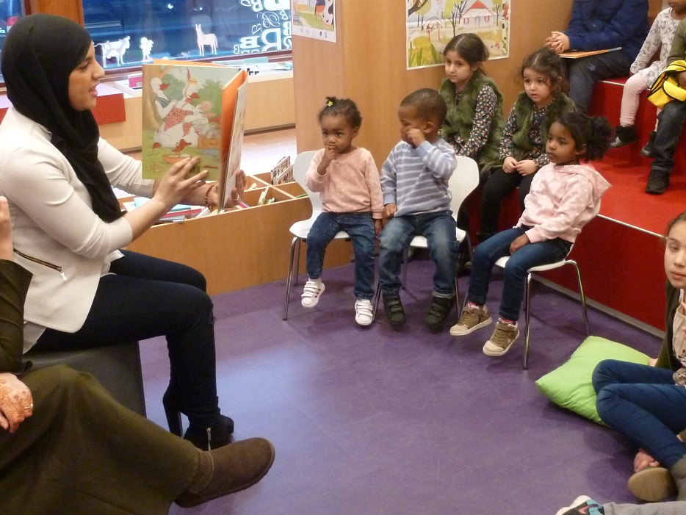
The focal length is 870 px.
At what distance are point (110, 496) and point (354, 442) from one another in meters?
1.12

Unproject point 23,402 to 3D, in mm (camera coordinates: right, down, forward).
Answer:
(-719, 326, 1951)

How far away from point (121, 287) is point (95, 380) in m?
0.47

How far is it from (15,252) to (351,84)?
92.1 inches

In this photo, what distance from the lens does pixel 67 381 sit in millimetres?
2031

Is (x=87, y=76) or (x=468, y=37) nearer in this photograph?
(x=87, y=76)

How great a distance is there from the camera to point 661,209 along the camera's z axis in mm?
3996

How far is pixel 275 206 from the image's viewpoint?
4.31m

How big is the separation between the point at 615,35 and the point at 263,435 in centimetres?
310

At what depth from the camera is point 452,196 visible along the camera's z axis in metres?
4.11

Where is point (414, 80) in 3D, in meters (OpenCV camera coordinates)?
(0.37, -0.93, 4.50)

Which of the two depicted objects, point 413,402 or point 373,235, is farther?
point 373,235

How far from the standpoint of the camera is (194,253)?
4183 mm

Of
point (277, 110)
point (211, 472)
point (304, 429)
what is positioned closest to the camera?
point (211, 472)

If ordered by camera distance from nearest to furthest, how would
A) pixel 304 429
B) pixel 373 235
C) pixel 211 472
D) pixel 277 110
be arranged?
pixel 211 472 → pixel 304 429 → pixel 373 235 → pixel 277 110

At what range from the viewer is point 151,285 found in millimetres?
2562

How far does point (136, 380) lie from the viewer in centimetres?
260

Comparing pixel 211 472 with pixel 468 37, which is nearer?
pixel 211 472

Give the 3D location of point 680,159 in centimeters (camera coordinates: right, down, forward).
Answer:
(172, -51, 445)

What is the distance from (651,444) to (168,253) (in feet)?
7.68

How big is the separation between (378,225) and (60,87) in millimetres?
2067

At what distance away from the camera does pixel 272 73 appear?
24.0ft

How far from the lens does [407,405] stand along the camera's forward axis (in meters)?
3.27
